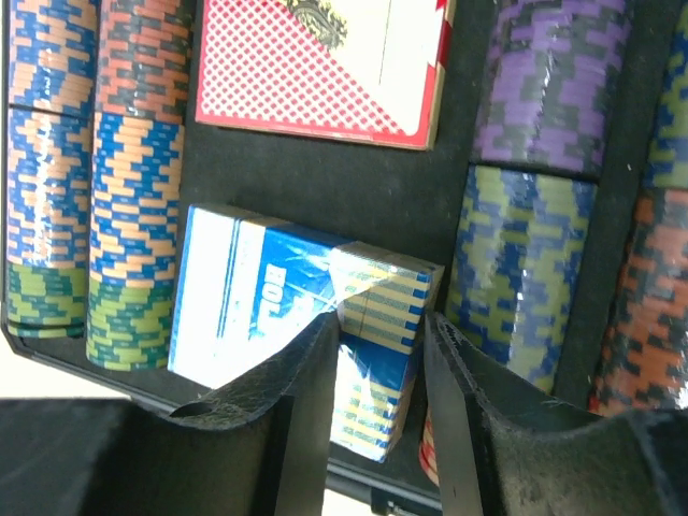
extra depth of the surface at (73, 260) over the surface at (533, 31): 9.8 cm
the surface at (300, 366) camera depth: 9.7 cm
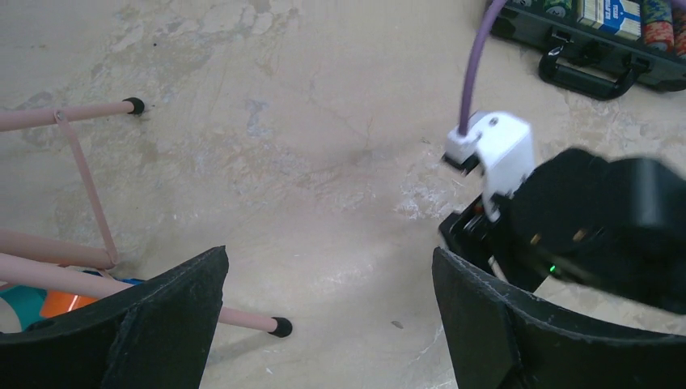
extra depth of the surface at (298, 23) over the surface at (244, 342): 13.8 cm
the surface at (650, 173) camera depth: 15.1 cm
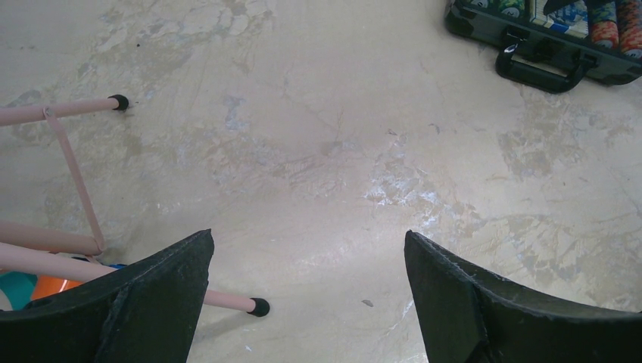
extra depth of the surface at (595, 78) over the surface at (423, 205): 9.9 cm
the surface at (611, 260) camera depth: 45.6 cm
